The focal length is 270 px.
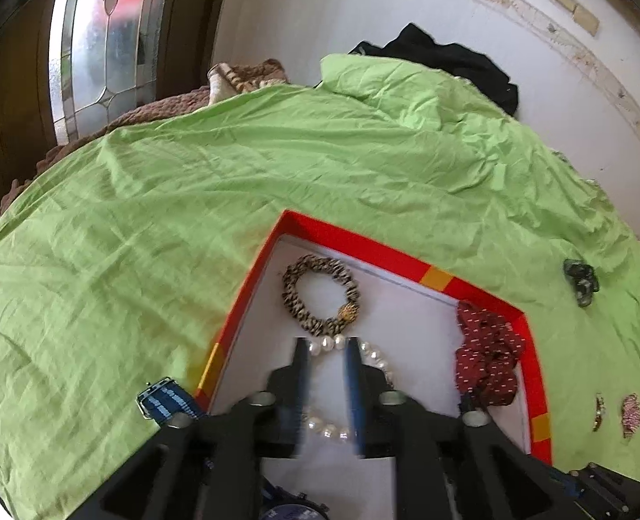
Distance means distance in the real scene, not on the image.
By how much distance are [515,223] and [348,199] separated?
371 millimetres

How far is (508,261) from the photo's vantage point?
32.6 cm

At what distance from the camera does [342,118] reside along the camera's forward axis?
38.2 cm

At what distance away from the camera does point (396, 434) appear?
61 mm

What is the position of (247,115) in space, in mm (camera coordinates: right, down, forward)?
(-108, -217, 355)

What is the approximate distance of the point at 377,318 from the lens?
0.192 metres

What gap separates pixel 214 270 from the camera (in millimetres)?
180

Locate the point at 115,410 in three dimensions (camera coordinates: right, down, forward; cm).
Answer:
(-11.1, 7.8, 9.7)

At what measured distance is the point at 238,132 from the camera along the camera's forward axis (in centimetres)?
32.2

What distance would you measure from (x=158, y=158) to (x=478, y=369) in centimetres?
34.5

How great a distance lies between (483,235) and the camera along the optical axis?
0.350 m

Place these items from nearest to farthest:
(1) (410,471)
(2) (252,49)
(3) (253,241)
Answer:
(1) (410,471), (3) (253,241), (2) (252,49)

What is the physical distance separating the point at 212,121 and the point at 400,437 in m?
0.395

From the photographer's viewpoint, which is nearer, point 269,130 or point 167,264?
point 167,264

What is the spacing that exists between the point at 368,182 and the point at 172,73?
0.813 meters

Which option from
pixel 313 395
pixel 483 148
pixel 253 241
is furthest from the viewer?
pixel 483 148

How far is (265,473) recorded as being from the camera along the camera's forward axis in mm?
105

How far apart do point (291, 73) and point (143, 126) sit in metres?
0.675

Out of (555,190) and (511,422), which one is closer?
(511,422)

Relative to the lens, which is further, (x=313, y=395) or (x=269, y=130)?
(x=269, y=130)

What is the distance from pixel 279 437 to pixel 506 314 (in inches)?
10.39

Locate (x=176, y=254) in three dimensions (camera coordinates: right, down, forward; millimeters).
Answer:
(-103, -5, 176)

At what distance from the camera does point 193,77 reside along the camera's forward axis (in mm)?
730
